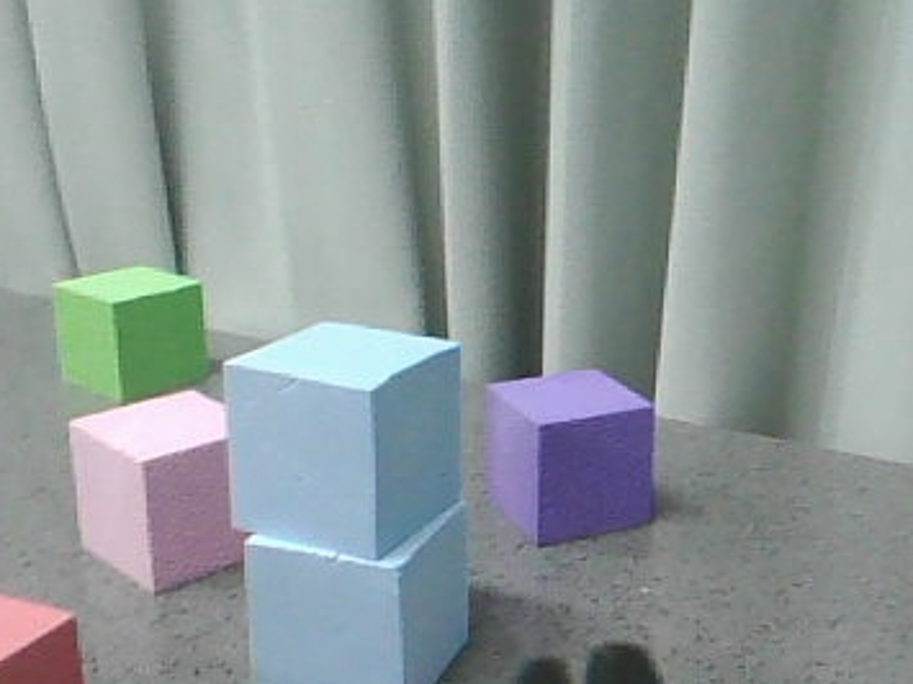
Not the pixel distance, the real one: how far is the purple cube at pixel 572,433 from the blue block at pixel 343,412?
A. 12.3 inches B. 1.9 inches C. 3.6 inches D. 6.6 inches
D
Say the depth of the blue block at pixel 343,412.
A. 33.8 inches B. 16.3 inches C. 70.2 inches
B
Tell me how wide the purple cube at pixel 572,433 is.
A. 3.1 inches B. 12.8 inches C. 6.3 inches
A
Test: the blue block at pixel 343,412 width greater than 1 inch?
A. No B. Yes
B
